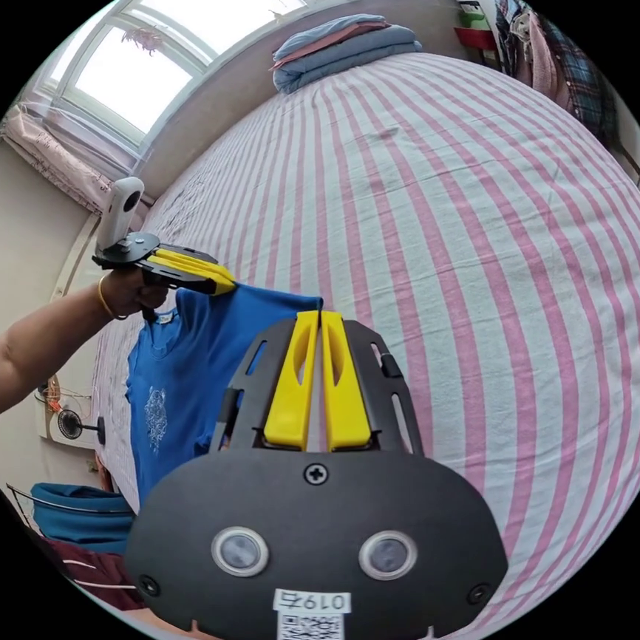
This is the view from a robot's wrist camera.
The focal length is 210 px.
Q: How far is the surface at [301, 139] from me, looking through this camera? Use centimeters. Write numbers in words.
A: thirty-one centimetres
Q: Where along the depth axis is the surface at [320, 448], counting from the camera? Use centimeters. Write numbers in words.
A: fourteen centimetres
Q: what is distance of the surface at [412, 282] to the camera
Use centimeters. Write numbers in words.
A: fourteen centimetres
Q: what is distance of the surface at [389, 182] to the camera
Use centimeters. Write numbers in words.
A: eighteen centimetres
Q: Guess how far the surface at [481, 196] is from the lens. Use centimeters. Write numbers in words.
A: twelve centimetres
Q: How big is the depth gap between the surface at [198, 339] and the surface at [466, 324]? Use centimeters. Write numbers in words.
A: fifteen centimetres
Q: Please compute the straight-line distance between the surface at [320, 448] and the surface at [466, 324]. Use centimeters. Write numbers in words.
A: fourteen centimetres
